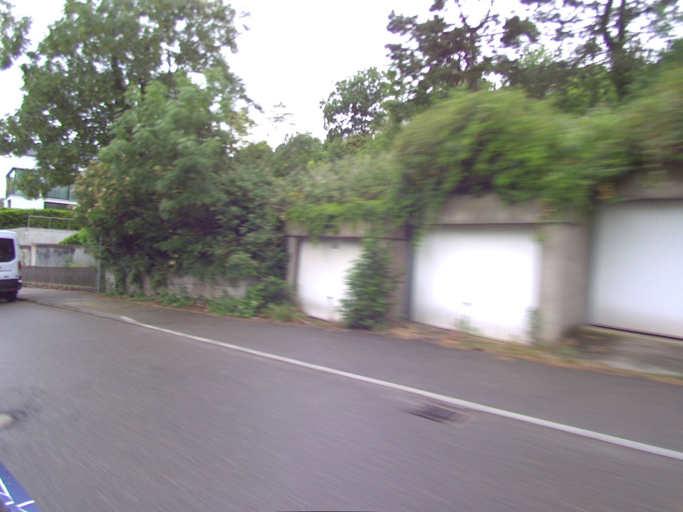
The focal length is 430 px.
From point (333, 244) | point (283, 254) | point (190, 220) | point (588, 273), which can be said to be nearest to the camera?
point (588, 273)

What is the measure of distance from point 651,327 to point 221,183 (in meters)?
11.0

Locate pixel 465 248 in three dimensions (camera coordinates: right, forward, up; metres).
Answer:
(2.44, 8.48, 0.14)

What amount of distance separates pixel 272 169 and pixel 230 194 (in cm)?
218

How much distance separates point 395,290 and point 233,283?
456 cm

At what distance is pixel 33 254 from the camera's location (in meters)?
27.9

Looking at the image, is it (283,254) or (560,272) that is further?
(283,254)

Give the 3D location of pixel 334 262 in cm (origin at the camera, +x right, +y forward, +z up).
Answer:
(-18, 1066, -16)

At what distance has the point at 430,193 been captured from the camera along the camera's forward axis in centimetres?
860

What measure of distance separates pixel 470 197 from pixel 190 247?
812cm

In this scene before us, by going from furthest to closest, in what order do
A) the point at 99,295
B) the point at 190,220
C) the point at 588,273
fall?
the point at 99,295 > the point at 190,220 > the point at 588,273

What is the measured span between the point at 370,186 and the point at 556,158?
4743 millimetres

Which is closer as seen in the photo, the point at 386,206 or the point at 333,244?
the point at 386,206

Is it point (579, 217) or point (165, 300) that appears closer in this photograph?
point (579, 217)

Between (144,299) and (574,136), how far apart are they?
1291cm

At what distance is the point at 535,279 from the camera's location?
293 inches

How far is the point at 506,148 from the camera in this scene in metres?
7.42

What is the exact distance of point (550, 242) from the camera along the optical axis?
699cm

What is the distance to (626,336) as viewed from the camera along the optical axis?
7.20 meters

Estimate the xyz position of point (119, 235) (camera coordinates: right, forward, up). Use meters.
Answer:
(-8.21, 15.49, 0.74)

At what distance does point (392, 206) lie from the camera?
29.9 ft

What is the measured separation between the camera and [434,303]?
8968 millimetres

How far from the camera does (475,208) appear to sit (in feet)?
26.2
